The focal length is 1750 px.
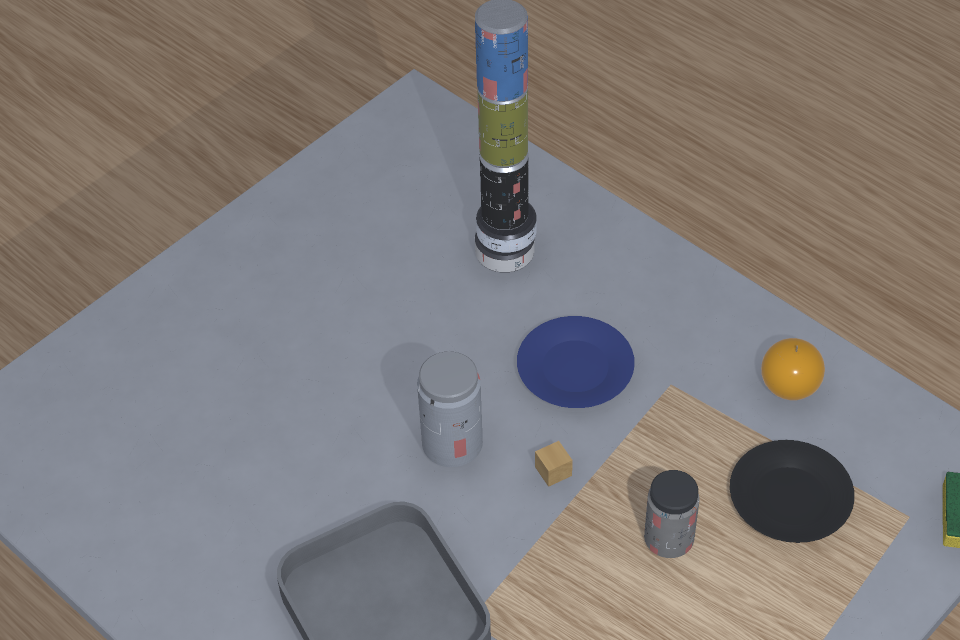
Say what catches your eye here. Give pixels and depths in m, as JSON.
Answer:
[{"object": "plate", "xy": [792, 491], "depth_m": 2.229}, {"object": "can", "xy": [503, 130], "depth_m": 2.290}]

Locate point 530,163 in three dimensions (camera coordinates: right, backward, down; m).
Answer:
(0.076, -2.620, -0.234)

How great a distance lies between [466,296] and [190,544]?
1.743 feet

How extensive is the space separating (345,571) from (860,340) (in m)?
1.397

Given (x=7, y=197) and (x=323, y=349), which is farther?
(x=7, y=197)

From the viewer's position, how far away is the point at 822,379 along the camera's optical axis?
90.42 inches

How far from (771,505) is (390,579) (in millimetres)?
490

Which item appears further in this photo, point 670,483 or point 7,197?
point 7,197

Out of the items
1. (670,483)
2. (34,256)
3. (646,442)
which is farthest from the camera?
(34,256)

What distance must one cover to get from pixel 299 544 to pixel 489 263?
0.533 m

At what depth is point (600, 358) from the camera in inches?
93.46

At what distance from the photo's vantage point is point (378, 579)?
2.161m

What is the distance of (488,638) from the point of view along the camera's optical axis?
2083 millimetres

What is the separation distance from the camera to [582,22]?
381.2 centimetres

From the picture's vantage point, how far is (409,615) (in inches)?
83.76

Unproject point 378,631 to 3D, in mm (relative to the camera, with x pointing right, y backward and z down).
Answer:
(-123, -2114, 376)

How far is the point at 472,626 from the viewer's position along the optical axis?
2.116 metres

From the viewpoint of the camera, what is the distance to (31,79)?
3736 mm
